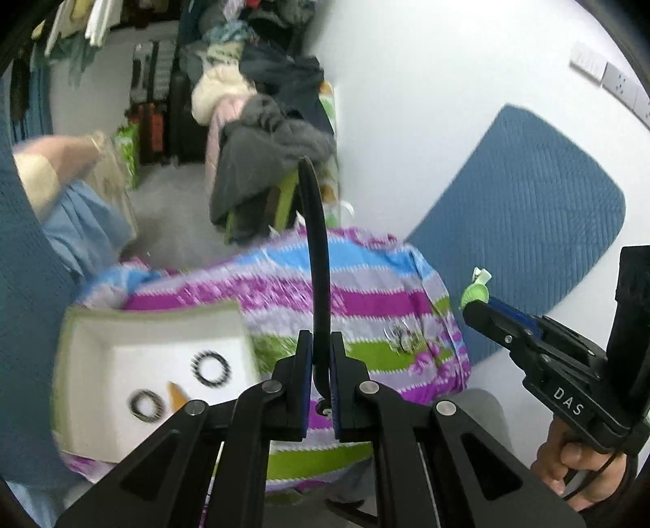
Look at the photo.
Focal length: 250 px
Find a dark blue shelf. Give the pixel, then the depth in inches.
This photo doesn't show any dark blue shelf.
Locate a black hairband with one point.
315,252
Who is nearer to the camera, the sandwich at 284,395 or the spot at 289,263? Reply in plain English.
There isn't a sandwich in this view.
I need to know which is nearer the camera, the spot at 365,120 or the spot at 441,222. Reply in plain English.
The spot at 441,222 is the nearer one.
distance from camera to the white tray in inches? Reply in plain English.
Around 10.8 inches.
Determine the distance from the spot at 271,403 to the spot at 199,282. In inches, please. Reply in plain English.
~13.9 inches
